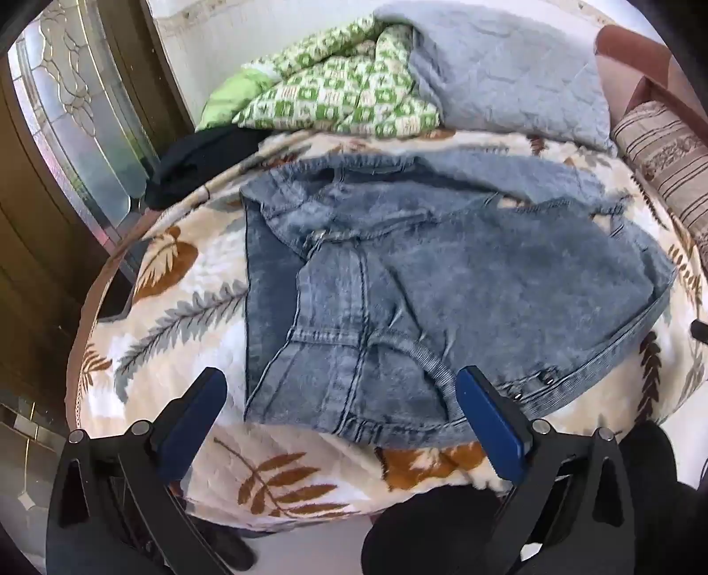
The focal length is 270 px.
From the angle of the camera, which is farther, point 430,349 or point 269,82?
point 269,82

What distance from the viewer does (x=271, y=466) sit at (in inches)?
6.75

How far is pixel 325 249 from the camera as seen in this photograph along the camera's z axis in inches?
10.76

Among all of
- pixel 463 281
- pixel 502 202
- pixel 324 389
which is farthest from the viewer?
pixel 502 202

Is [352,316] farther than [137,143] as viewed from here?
No

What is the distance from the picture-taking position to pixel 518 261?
24.4 centimetres

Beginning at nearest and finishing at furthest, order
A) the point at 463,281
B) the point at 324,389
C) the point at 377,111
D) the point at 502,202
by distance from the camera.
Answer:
the point at 324,389 < the point at 463,281 < the point at 502,202 < the point at 377,111

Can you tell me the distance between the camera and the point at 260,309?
0.788 ft

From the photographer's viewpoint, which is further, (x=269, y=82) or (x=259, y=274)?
(x=269, y=82)

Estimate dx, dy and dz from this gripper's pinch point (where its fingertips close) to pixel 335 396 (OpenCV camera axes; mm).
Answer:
(-3, 39, 50)

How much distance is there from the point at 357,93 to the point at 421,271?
409mm

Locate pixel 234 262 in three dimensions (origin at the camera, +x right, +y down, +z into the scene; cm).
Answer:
(-11.5, -3.1, 27.9)

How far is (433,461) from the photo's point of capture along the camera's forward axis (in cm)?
16.9

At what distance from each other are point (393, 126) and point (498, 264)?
35.5 centimetres

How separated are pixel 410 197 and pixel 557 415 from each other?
0.968 ft

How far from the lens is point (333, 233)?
0.29 metres

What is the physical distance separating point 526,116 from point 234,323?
2.281ft

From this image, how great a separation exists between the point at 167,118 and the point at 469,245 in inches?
34.70

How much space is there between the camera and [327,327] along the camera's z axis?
0.22 m

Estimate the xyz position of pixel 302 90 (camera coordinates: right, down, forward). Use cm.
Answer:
(-7.5, -39.9, 43.3)

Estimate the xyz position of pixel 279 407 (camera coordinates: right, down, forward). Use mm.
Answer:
(-42, 81, 174)

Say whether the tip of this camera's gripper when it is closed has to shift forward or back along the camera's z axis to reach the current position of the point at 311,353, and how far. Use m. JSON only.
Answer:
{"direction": "forward", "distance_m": 0.073}

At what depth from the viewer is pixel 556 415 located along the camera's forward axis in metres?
0.16

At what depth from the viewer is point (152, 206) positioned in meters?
0.42

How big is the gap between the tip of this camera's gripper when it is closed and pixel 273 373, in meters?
0.08

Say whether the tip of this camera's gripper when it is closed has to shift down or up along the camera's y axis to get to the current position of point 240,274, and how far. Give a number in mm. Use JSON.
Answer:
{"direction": "up", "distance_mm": 52}

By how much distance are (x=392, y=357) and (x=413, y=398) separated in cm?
3.5
